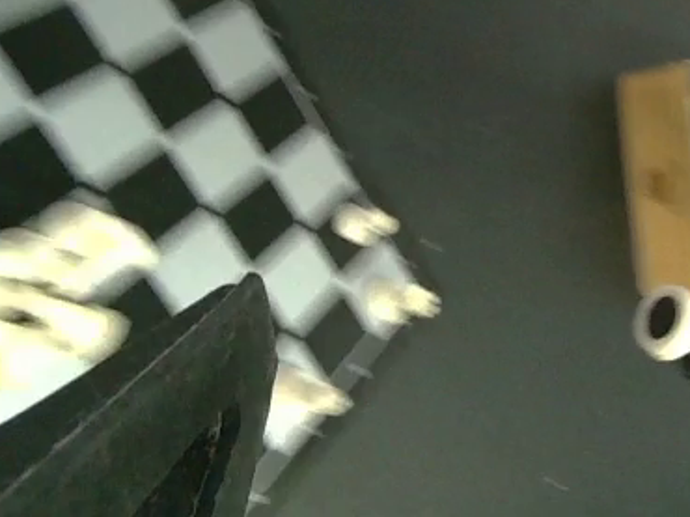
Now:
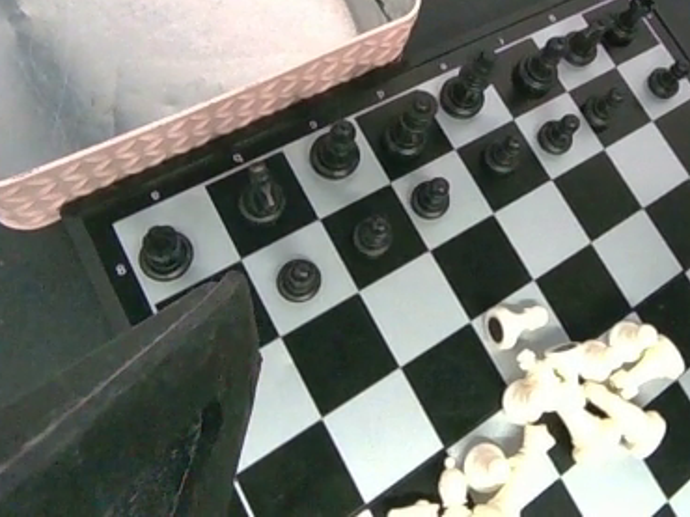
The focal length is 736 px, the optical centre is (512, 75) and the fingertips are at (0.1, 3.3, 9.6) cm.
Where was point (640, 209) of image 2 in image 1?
[103, 63]
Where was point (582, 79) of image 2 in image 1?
out of view
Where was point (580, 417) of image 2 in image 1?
out of view
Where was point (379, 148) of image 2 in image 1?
out of view
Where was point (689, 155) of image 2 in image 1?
[181, 2]
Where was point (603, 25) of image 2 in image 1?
out of view
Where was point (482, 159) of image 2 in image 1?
out of view
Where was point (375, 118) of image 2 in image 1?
out of view
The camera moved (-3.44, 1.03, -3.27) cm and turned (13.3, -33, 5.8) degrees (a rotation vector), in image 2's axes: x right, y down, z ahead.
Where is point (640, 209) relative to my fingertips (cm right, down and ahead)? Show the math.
In image 1: (103, 63)
Lens distortion: small
Corrected for the turn = (103, 63) rotated by (-13.3, 33, -5.8) degrees = (569, 248)
Parallax in x = 569 - 640 = -71 px
Pixels from centre = 569 - 512 = 57 px
Depth = (focal length · move right - pixels from centre · move ahead) / parallax = (736 · (-3.44) - 57 · (-3.27)) / (-71) = (-2531.84 - (-186.39)) / (-71) = -2345.45 / (-71) = 33.0 cm
Right of the camera = (x - centre x) · depth / focal length = (640 - 512) · 33.0 / 736 = 5.7 cm
Down from the camera = (y - centre y) · depth / focal length = (209 - 75) · 33.0 / 736 = 6.0 cm
Offset = (right, down, depth) - fingertips = (5.7, 6.0, 33.0) - (0.1, 3.3, 9.6) = (5.6, 2.7, 23.4) cm
Would the fingertips close on that exact spot? no
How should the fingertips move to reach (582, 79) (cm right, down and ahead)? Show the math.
In image 1: out of view, so can't triangulate
Depth ≈ 34.8 cm
Right of the camera = (x - centre x) · depth / focal length = (582 - 512) · 34.8 / 736 = 3.3 cm
Down from the camera = (y - centre y) · depth / focal length = (79 - 75) · 34.8 / 736 = 0.2 cm
Offset = (right, down, depth) - fingertips = (3.3, 0.2, 34.8) - (0.1, 3.3, 9.6) = (3.2, -3.1, 25.2) cm
Would the fingertips close on that exact spot? no
